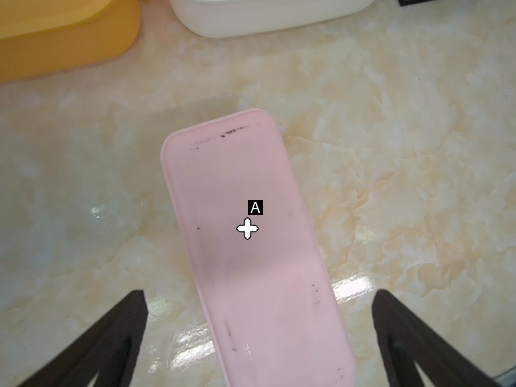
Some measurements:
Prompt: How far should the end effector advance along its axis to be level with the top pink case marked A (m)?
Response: About 0.067m.

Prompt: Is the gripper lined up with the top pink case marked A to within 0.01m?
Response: No.

